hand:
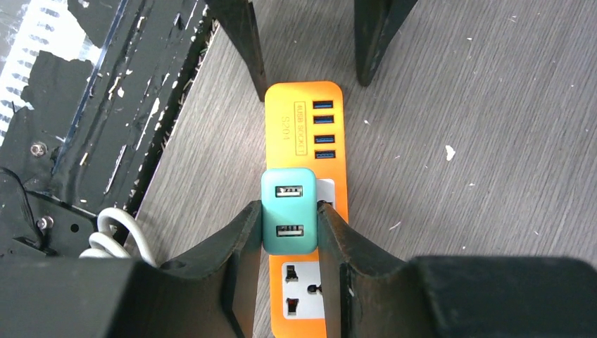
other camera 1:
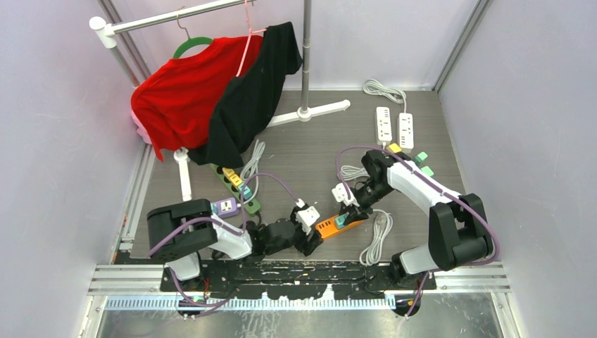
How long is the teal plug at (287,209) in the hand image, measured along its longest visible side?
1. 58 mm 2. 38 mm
2. 38 mm

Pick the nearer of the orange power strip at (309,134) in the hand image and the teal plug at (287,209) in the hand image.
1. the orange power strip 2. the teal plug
2. the teal plug

